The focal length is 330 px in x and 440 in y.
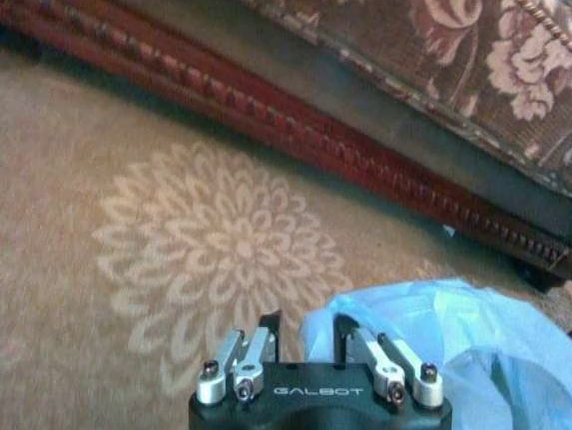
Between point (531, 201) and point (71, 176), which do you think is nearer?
point (71, 176)

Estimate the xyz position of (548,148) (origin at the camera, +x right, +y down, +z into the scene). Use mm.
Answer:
(520, -99, 631)

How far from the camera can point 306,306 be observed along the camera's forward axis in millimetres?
552

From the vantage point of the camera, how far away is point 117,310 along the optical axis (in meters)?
0.403

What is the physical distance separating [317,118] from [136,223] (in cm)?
35.0

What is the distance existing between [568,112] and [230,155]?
66.3cm

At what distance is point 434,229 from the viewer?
3.144 ft

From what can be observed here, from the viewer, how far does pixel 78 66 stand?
628 mm

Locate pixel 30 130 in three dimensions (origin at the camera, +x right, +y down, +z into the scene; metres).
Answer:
(-0.387, -0.096, 0.498)

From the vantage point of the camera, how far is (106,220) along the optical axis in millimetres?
469

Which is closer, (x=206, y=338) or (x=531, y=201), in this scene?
(x=206, y=338)

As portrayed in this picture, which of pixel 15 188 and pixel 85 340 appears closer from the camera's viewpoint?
pixel 85 340

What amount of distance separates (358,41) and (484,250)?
2.728 ft

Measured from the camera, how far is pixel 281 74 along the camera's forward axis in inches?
22.94

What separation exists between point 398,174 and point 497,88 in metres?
0.221

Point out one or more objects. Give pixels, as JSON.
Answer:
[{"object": "bag", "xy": [447, 346]}]

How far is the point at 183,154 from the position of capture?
2.043 ft

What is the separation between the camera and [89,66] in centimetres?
64.0
